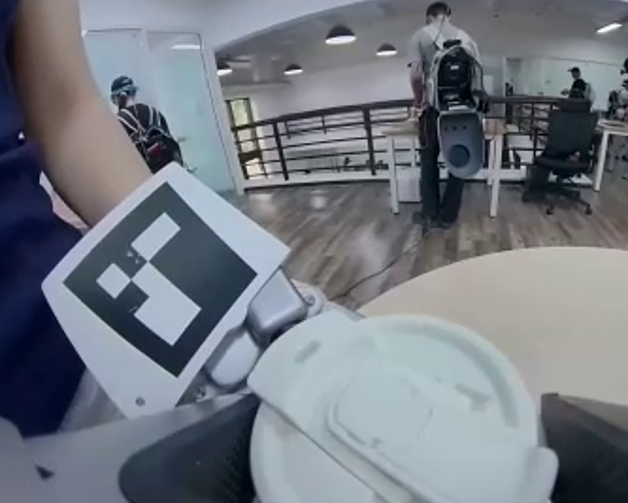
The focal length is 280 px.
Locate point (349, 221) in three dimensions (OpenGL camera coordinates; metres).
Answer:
(0.323, 0.281, -2.627)

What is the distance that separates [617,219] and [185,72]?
5055mm

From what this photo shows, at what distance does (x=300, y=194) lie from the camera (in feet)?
12.01

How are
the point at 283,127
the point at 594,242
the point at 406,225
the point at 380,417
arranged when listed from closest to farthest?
the point at 380,417 < the point at 594,242 < the point at 406,225 < the point at 283,127

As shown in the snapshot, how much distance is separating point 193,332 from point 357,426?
0.219ft

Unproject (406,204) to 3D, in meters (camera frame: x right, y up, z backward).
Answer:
(0.884, 0.471, -2.658)

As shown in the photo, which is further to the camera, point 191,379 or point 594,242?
point 594,242

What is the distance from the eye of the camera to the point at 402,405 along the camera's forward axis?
0.07 meters

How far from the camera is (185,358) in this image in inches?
3.93

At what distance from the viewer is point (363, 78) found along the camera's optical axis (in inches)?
152.08

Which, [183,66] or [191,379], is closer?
[191,379]

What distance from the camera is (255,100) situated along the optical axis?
15.424 feet

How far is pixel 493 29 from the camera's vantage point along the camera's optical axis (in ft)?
8.73

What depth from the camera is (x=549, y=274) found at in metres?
0.38

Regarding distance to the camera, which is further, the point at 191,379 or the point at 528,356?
the point at 528,356

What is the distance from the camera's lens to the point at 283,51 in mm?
4116

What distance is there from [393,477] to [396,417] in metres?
0.02

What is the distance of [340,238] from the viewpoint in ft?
7.74

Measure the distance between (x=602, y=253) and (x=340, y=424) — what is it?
0.63m

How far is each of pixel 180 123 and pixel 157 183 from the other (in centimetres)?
414.0

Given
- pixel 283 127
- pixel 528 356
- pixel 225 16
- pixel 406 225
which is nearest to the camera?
pixel 528 356

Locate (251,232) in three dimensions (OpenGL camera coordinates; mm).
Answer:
(-26, 8, -122)

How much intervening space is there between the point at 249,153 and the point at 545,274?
4653 mm
